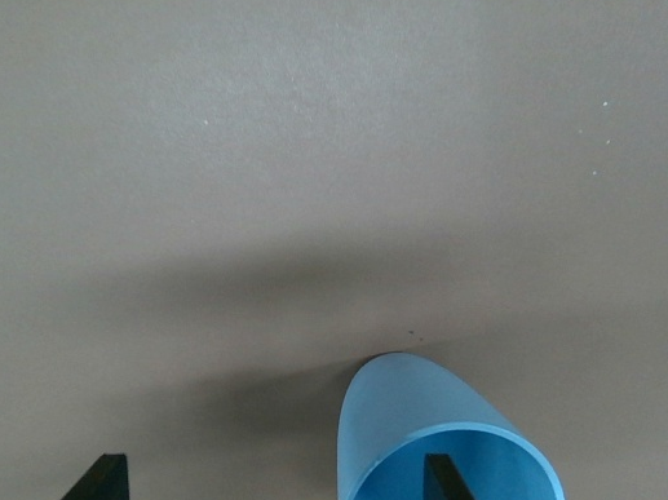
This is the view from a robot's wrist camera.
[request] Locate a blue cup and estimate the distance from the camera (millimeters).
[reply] (408, 414), 180 millimetres
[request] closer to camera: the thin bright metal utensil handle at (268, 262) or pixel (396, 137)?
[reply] not visible
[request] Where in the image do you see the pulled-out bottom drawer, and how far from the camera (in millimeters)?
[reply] no pulled-out bottom drawer in view
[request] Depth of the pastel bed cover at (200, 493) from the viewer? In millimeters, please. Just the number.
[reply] not in frame
